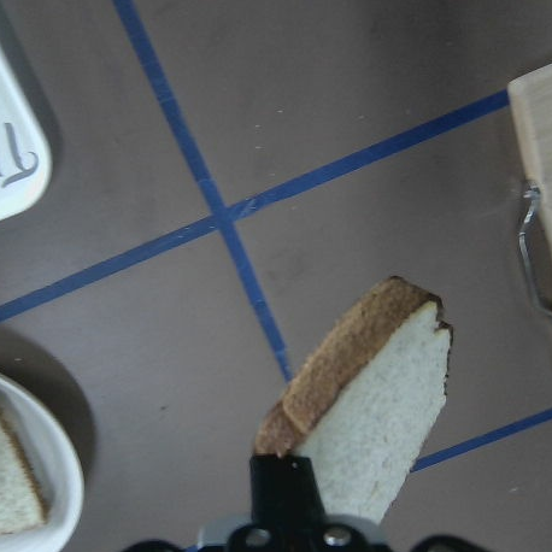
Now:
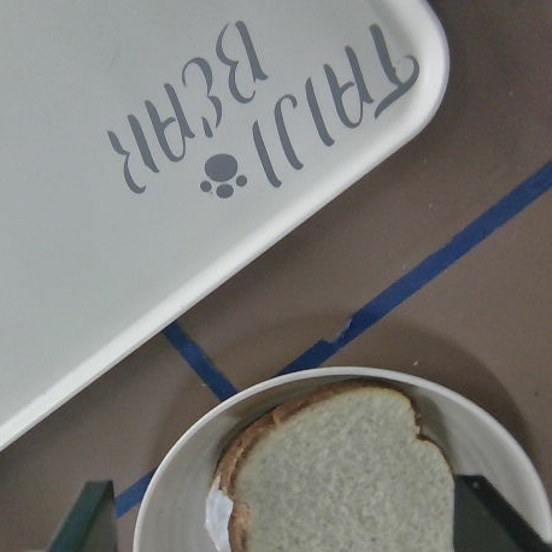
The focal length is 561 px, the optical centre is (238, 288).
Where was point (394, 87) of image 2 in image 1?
[19, 170]
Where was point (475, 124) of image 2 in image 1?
[78, 211]
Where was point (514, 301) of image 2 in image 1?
[91, 334]
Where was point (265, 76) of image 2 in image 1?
out of view
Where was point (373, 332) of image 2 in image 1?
out of view
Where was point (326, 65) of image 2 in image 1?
out of view
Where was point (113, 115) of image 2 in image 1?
out of view
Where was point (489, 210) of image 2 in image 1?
[82, 271]
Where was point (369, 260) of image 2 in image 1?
out of view
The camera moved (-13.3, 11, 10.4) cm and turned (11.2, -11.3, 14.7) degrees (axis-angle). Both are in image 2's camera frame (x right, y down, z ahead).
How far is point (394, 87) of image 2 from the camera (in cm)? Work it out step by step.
In image 1: (19, 170)
Lens distortion: small
Corrected for the turn = (19, 170) rotated by (-11.2, 11.3, -14.7) degrees = (133, 325)
Shift in x = 133 - 394 = -261 px
Pixels from centre = 133 - 238 = -105 px
Depth = (focal length * move right - pixels from centre * move ahead) / shift = (561 * (-13.3) - (-105) * 10.4) / (-261) = (-7461.3 - (-1092)) / (-261) = -6369.3 / (-261) = 24.4 cm
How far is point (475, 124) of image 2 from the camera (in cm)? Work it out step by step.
In image 1: (78, 211)
Lens distortion: small
Corrected for the turn = (78, 211) rotated by (-11.2, 11.3, -14.7) degrees = (192, 349)
Shift in x = 192 - 475 = -283 px
Pixels from centre = 192 - 238 = -46 px
Depth = (focal length * move right - pixels from centre * move ahead) / shift = (561 * (-13.3) - (-46) * 10.4) / (-283) = (-7461.3 - (-478.4)) / (-283) = -6982.9 / (-283) = 24.7 cm
